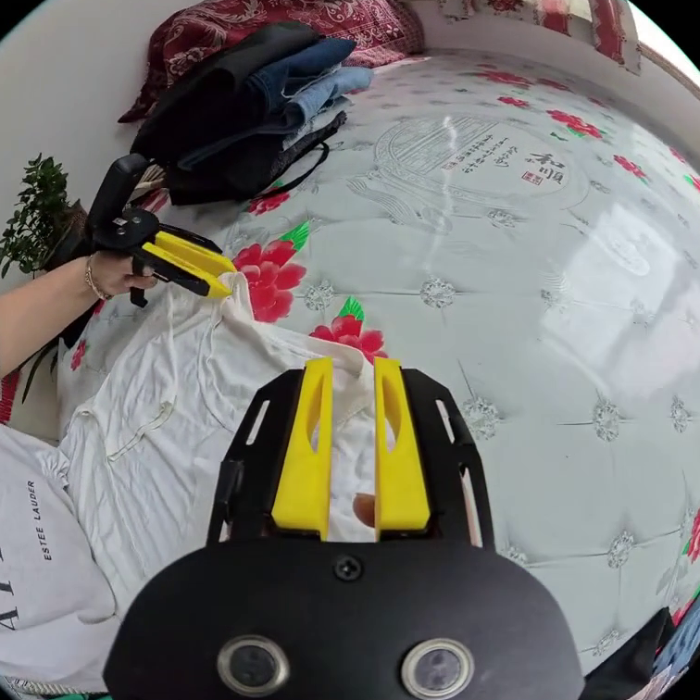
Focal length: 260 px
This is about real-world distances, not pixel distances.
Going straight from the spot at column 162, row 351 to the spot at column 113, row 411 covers 151 mm.
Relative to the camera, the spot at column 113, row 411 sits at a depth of 322 mm.
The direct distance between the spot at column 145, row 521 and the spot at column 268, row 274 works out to 383 mm.
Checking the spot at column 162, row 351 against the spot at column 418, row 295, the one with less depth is the spot at column 418, row 295.
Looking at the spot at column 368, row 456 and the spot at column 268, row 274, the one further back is the spot at column 268, row 274.
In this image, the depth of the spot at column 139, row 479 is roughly 261 mm.
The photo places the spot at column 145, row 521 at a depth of 234 mm.
